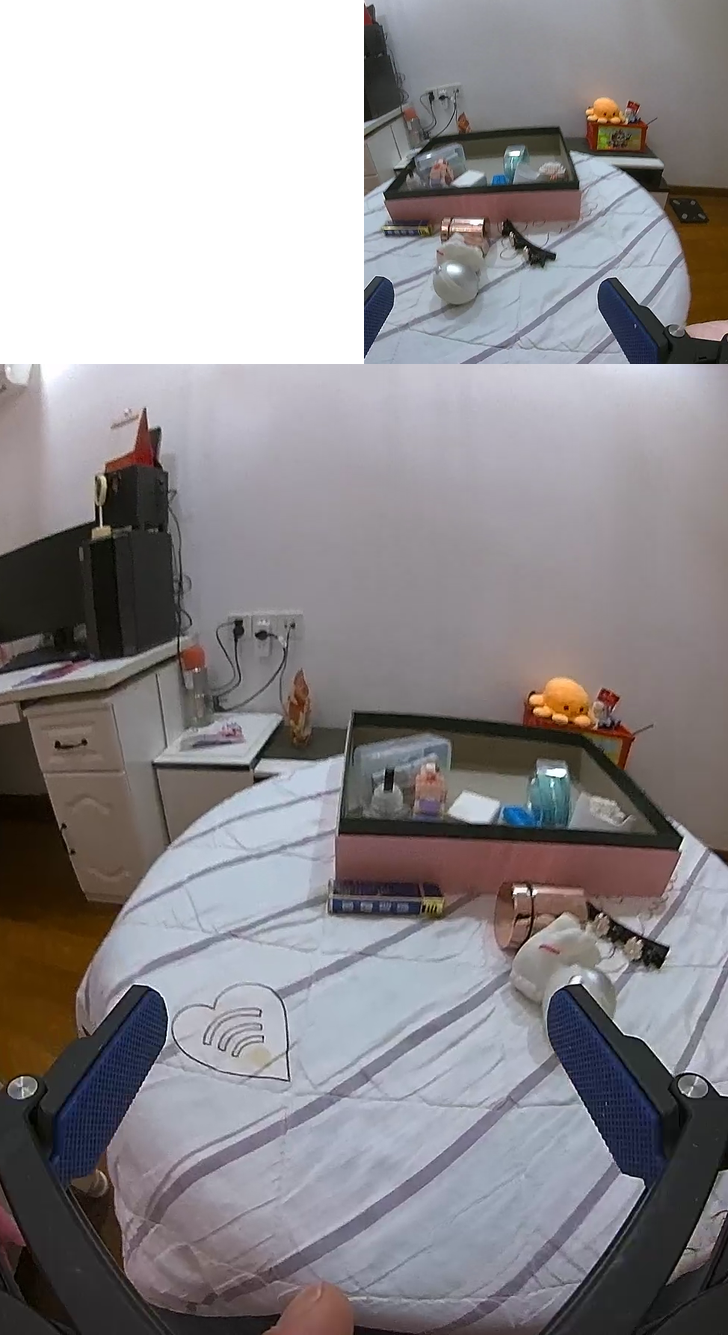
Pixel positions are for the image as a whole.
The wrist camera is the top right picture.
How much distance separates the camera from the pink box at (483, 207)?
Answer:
From the lens, the pink box at (483, 207) is about 31.5 cm away.
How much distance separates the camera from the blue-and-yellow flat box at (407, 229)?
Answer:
From the lens, the blue-and-yellow flat box at (407, 229) is about 29.8 cm away.
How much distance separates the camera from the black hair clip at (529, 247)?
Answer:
From the lens, the black hair clip at (529, 247) is about 27.2 cm away.
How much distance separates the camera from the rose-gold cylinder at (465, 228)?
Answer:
From the lens, the rose-gold cylinder at (465, 228) is about 26.2 cm away.
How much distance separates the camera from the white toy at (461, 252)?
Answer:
From the lens, the white toy at (461, 252) is about 22.8 cm away.
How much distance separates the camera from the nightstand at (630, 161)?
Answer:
From the lens, the nightstand at (630, 161) is about 122.1 cm away.
